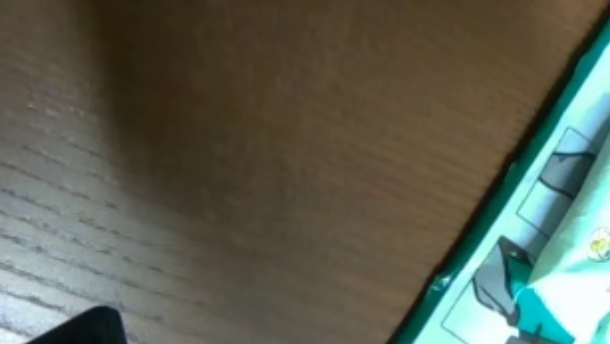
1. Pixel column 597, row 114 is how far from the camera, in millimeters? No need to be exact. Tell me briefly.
222 millimeters.
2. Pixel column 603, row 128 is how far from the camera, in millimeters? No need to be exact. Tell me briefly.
222 millimeters.
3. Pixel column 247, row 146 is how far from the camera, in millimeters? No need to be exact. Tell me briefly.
209 millimeters.
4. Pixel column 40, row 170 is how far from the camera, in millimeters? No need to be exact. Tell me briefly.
198 millimeters.
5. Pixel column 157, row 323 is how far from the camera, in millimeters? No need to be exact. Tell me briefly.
211 millimeters.
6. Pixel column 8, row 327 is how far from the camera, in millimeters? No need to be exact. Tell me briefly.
203 millimeters.
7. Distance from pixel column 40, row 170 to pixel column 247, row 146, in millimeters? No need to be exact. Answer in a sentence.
The distance is about 58 millimeters.
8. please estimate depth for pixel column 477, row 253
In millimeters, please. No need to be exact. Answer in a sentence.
It's roughly 222 millimeters from the lens.
